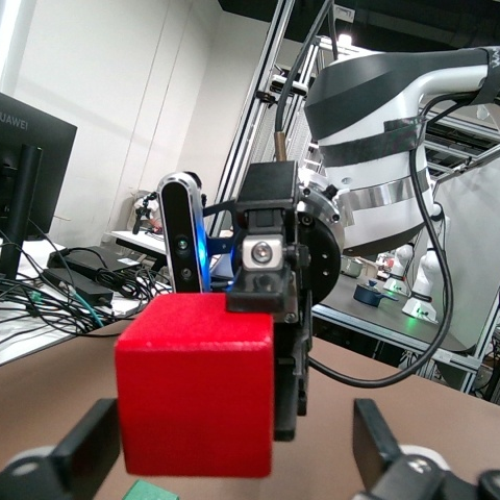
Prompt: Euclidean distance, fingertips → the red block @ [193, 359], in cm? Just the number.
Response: 5.2

